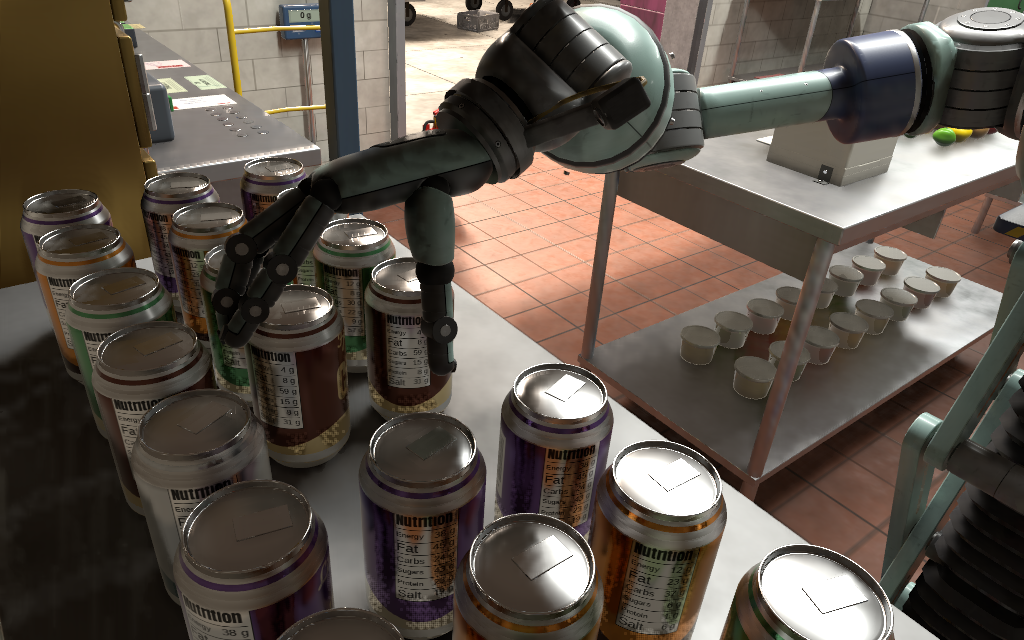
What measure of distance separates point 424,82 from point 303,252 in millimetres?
5813

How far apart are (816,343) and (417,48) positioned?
229.27 inches

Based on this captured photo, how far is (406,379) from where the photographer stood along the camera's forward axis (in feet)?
1.763

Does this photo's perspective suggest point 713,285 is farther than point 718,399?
Yes

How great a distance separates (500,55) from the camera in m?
0.421

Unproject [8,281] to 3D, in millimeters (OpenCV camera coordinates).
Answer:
(-526, -40, 758)

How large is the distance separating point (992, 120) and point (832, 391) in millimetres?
1460

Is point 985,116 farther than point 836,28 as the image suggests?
No

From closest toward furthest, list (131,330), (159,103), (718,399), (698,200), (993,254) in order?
(131,330), (159,103), (698,200), (718,399), (993,254)

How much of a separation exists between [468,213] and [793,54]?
415.0 centimetres

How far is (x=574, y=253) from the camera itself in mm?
3278

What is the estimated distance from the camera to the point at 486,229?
3.443m

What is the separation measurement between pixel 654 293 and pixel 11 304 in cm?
254.5

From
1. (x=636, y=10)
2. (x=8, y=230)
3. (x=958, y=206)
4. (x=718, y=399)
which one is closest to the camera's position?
(x=8, y=230)

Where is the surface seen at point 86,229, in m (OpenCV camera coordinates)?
(-0.331, -0.070, 0.564)

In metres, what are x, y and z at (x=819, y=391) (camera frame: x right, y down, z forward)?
(0.879, 0.204, 2.074)

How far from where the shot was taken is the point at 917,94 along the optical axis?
717mm

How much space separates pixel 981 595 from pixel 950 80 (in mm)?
650

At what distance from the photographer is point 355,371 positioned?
623mm

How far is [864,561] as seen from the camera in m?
1.834

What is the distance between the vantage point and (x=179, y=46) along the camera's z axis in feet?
10.900

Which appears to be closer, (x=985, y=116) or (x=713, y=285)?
(x=985, y=116)

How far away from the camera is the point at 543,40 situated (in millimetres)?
435
